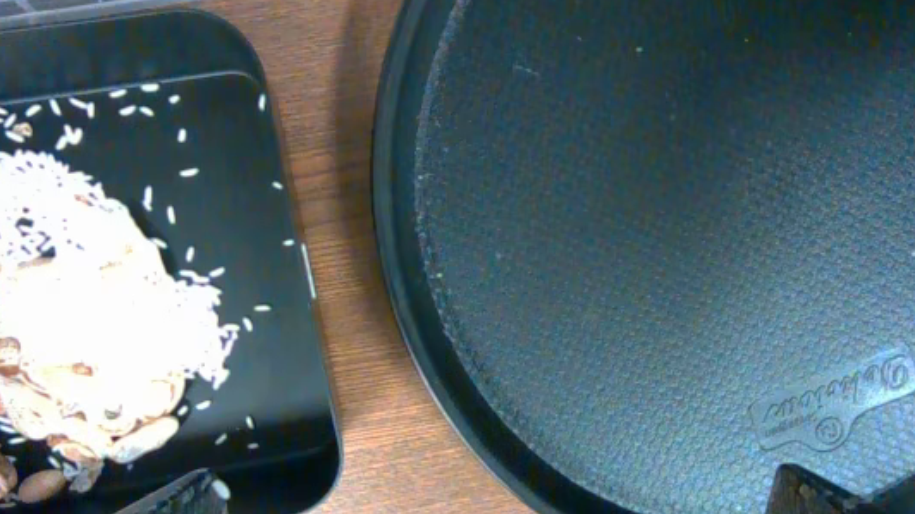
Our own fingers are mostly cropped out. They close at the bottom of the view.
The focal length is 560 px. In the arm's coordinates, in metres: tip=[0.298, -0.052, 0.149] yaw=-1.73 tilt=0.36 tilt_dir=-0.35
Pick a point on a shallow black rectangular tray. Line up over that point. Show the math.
Shallow black rectangular tray: pixel (286, 250)
Going straight down, the gripper lands at: (473, 342)
Gap right in the image ≈ -0.080 m
Gap up in the image ≈ 0.041 m
Image right, in the arm's axes = (cos(yaw), sin(yaw)) = (cos(-1.73), sin(-1.73)) = (-0.159, -0.987)
Image up, in the arm's axes = (-sin(yaw), cos(yaw)) = (0.987, -0.159)
Move = gap right × image right + gap up × image up = -0.080 × (-0.159, -0.987) + 0.041 × (0.987, -0.159) = (0.053, 0.072) m
Goal = tip + move = (0.298, -0.052) + (0.053, 0.072) = (0.351, 0.020) m
Distance to move = √(0.053² + 0.072²) = 0.089 m
Lined up before the move (within 0.02 m)? 0.089 ≥ 0.02, so no
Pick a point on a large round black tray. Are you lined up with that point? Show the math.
Large round black tray: pixel (673, 250)
Going straight down, the gripper lands at: (473, 342)
Gap right in the image ≈ 0.090 m
Gap up in the image ≈ 0.043 m
Image right, in the arm's axes = (cos(yaw), sin(yaw)) = (cos(-1.73), sin(-1.73)) = (-0.159, -0.987)
Image up, in the arm's axes = (-sin(yaw), cos(yaw)) = (0.987, -0.159)
Move = gap right × image right + gap up × image up = 0.090 × (-0.159, -0.987) + 0.043 × (0.987, -0.159) = (0.028, -0.096) m
Goal = tip + move = (0.298, -0.052) + (0.028, -0.096) = (0.326, -0.148) m
Distance to move = √(0.028² + (-0.096)²) = 0.100 m
Lined up (within 0.02 m)? 0.100 ≥ 0.02, so no
